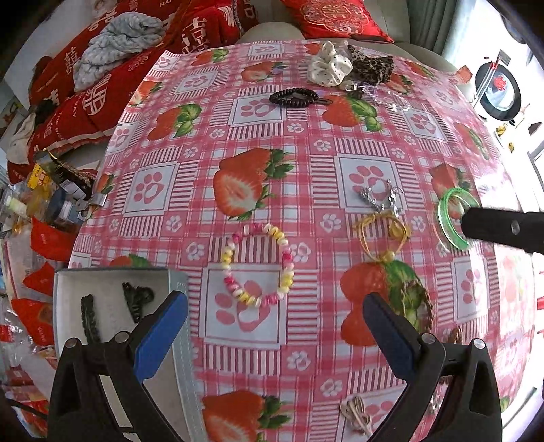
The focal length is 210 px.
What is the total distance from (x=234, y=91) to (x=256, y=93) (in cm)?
3.9

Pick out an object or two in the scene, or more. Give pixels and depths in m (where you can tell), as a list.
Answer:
- white scrunchie [328, 68]: 0.236 m
- black coil tie [292, 98]
- black beaded clip [89, 320]
- strawberry-print cloth [245, 184]: 0.208 m
- pink-and-yellow bead bracelet [227, 275]
- leopard scrunchie [371, 68]: 0.238 m

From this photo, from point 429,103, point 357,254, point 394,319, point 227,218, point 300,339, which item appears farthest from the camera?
point 429,103

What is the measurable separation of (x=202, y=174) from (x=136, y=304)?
15.3 centimetres

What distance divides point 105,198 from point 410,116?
46.9 centimetres

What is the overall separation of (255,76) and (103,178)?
299 millimetres

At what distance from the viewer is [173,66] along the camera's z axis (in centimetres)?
33.1

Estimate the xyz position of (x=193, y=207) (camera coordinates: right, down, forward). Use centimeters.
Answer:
(-8.3, -2.5, 20.4)

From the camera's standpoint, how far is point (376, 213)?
183 millimetres

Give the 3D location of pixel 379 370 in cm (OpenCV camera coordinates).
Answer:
(9.3, 12.2, 14.0)

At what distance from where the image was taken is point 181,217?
0.201m

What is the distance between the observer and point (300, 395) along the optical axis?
0.139m

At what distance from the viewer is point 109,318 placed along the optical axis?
163 millimetres

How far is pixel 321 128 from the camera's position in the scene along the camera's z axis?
0.749 feet

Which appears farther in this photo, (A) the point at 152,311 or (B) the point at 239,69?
(B) the point at 239,69

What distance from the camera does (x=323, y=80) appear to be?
0.246 m

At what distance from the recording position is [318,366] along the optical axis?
5.80 inches

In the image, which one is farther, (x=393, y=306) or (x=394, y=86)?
(x=394, y=86)
